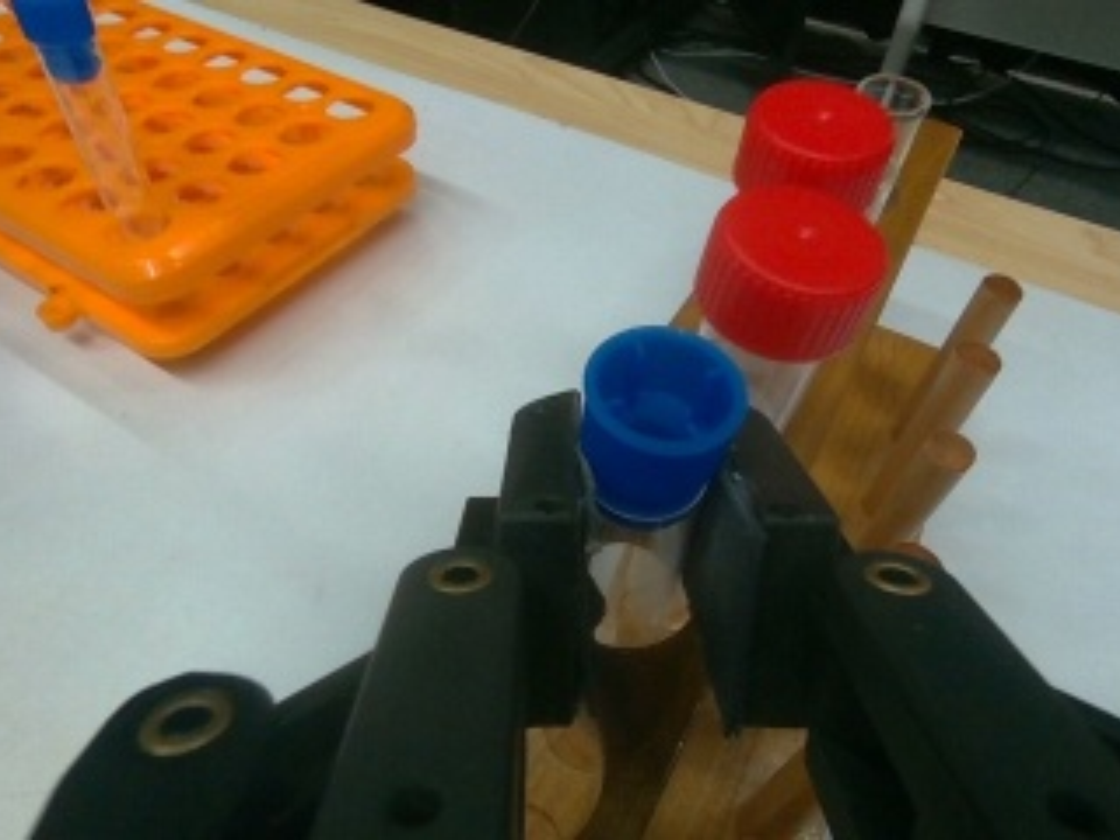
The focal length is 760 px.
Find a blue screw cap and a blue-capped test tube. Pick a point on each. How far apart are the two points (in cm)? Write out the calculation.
Blue screw cap: at (666, 386), depth ≈ 8.6 cm
Blue-capped test tube: at (78, 61), depth ≈ 18.4 cm
Offset across the image ≈ 15.4 cm
Depth offset = 18.4 − 8.6 = 9.8 cm
Distance = √(offset across the image² + depth offset²) = √(15.4² + 9.8²) = 18.3 cm
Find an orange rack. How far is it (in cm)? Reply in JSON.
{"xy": [267, 141], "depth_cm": 25.5}
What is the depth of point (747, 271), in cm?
7.9
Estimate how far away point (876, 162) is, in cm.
10.3
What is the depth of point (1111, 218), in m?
1.42
